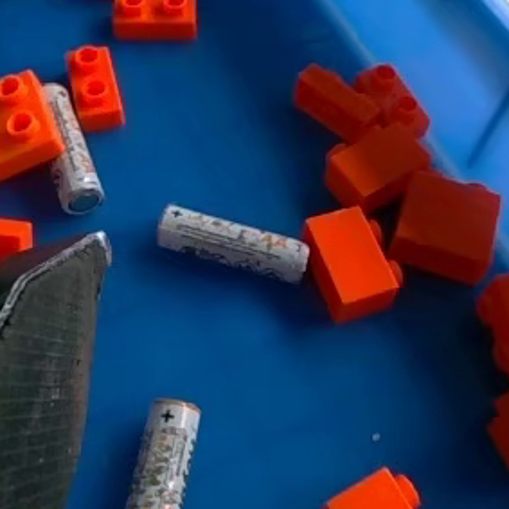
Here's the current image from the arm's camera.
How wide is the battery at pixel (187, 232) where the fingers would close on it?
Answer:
0.013 metres
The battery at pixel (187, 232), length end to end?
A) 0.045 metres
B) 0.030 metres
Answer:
A
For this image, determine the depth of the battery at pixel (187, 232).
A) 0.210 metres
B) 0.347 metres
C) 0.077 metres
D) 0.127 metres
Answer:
A
